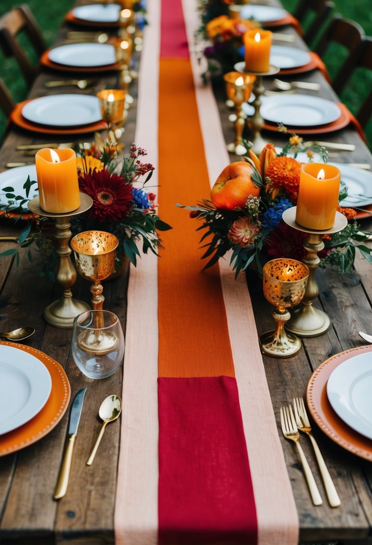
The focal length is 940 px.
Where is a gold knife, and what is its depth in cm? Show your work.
Pixel: (69, 444)
Opposite edges: (58, 499), (82, 388)
Size in the image = √((82 − 58)² + (499 − 388)²) = 114 px
Physical size ≈ 17.2 cm
Distance = focal length × physical size ÷ size in the image = 940 × 17.2 ÷ 114 = 141.8 cm
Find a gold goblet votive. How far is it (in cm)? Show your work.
Pixel: (282, 298)
Opposite edges: (278, 357), (286, 259)
Size in the image = √((286 − 278)² + (357 − 259)²) = 98 px
Physical size ≈ 16.9 cm
Distance = focal length × physical size ÷ size in the image = 940 × 16.9 ÷ 98 = 162.1 cm
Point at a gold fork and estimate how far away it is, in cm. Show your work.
Pixel: (318, 456)
Opposite edges: (295, 398), (337, 506)
Size in the image = √((337 − 295)² + (506 − 398)²) = 116 px
Physical size ≈ 17.6 cm
Distance = focal length × physical size ÷ size in the image = 940 × 17.6 ÷ 116 = 142.6 cm
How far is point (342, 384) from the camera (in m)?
1.500
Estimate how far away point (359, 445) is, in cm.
140.6
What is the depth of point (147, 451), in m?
1.437
